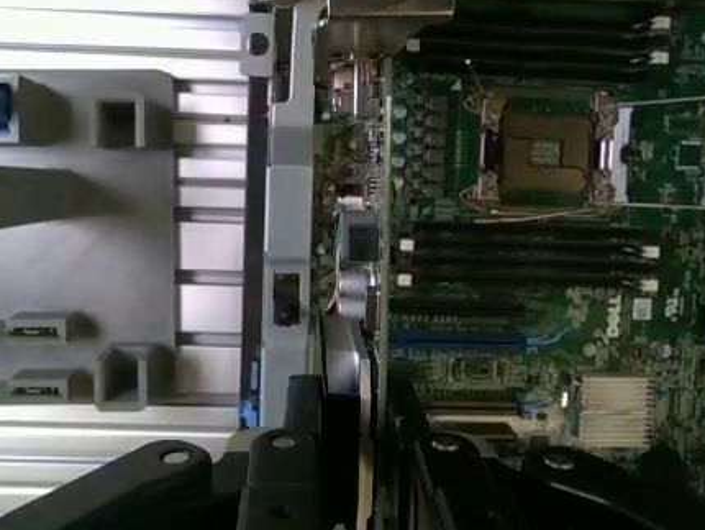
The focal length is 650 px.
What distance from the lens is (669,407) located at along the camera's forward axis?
0.426 metres

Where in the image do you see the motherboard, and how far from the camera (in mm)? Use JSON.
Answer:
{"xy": [564, 233], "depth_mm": 404}

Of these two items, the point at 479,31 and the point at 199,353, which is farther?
the point at 199,353

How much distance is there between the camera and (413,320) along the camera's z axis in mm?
402

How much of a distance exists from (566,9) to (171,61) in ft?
0.797

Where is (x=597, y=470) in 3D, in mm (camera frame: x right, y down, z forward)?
(39, 32, 107)

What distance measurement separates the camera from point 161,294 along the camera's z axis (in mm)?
399

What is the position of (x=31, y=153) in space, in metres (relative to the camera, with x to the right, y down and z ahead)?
(-0.197, -0.068, 0.378)

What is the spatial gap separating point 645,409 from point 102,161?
370 mm

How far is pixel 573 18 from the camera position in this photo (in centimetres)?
38.9

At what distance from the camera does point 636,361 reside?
421mm

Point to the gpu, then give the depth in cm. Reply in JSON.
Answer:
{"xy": [345, 365], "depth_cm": 14.9}

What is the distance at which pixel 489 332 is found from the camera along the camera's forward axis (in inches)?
15.99

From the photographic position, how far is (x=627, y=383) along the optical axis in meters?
0.415

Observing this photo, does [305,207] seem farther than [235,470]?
Yes

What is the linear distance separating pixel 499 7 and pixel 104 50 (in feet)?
0.797

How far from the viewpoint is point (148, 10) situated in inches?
15.08

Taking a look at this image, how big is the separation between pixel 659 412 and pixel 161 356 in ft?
1.029

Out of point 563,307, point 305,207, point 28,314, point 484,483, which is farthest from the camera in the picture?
point 563,307
